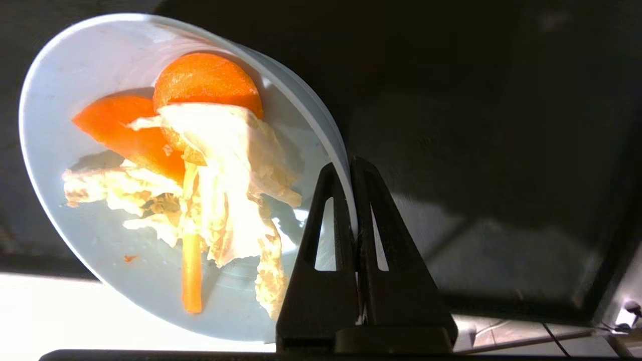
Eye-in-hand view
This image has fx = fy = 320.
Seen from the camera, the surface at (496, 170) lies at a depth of 7.0 in.
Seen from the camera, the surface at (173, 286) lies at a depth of 7.0 in.
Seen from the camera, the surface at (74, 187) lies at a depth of 6.1 in.
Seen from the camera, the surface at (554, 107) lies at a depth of 6.3 in.
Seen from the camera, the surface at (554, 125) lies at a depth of 6.3 in.
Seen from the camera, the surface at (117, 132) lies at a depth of 5.8 in.
